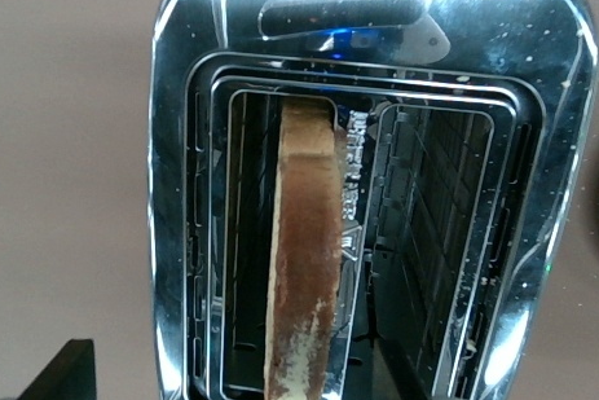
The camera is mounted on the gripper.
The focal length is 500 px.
Prompt: which way in the cam pic up or down so the jaws face the slice
Response: up

Prompt: Is the slice to your left, gripper-wise?
Response: no

